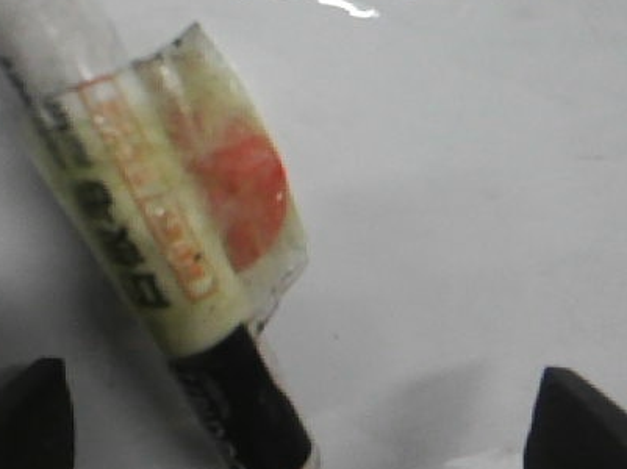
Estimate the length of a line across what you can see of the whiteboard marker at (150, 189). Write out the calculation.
Actual size: about 3.2 cm
Edge pixels: (82, 233), (258, 123)
Apparent size = sqrt((258 - 82)^2 + (233 - 123)^2) = 208 px
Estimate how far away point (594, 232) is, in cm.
14.5
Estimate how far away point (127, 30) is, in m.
0.118
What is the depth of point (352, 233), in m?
0.136
